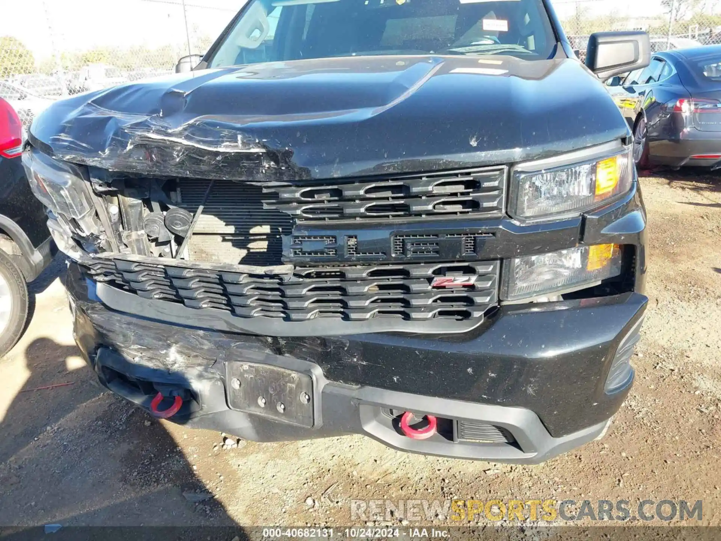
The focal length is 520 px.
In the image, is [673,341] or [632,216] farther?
[673,341]

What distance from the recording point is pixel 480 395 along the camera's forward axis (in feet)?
5.16

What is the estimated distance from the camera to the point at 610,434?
244cm

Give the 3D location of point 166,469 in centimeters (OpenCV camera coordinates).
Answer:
(-90, 92, 238)

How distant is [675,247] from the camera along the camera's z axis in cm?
457

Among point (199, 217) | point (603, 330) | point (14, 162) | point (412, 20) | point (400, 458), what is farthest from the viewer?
point (14, 162)

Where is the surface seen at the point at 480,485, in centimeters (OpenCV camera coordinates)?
(51, 91, 219)

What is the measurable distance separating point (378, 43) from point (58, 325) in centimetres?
294

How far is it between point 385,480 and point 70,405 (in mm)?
1835

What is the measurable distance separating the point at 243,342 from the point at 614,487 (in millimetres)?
1627

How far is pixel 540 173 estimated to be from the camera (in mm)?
1479

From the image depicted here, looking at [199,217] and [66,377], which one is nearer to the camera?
[199,217]

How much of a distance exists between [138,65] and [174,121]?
384 inches

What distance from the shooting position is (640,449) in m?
2.34

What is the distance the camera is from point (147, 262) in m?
1.85

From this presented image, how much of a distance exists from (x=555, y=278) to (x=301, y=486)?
1.42m

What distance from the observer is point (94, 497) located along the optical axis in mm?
2248

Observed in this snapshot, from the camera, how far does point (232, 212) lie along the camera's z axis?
194 cm

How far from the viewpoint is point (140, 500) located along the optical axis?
2215 millimetres

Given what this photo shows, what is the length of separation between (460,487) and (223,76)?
2.02 m

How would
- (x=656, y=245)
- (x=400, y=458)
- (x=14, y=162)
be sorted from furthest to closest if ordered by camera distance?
(x=656, y=245) → (x=14, y=162) → (x=400, y=458)

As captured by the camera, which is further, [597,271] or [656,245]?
[656,245]

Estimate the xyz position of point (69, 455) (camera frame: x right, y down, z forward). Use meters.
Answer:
(-1.41, 0.90, 2.50)
